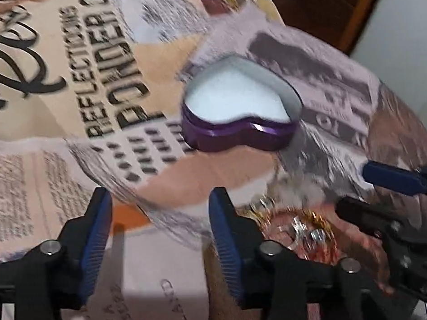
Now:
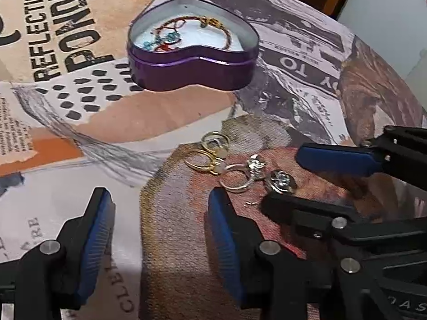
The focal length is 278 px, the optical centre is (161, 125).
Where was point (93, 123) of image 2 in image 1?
[152, 187]
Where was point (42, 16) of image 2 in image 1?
[86, 63]
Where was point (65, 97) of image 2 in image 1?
[121, 156]
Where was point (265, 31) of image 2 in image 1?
[302, 86]
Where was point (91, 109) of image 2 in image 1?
[148, 171]
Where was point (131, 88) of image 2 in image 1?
[185, 149]
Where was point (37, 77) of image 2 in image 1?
[90, 133]
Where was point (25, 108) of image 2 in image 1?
[85, 170]
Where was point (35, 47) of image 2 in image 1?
[83, 98]
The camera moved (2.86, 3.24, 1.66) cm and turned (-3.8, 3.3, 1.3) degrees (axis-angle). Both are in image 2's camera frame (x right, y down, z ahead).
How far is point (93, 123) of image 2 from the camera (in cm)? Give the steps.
Match in image 1: (152, 187)
Lens distortion: small
With the camera's turn undone = (152, 187) rotated by (3.8, -3.3, -1.3) degrees = (137, 168)
Parallax in y = 168 - 123 = 45 px
Pixels from centre = 168 - 125 = 43 px
Depth = (focal length × move down - pixels from centre × move ahead) / parallax = (278 × 3.24 - 43 × 1.66) / 45 = (900.72 - 71.38) / 45 = 829.34 / 45 = 18.4 cm
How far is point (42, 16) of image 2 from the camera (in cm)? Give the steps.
Match in image 1: (86, 63)
Lens distortion: too large to triangulate
Depth by eye ≈ 26.1 cm
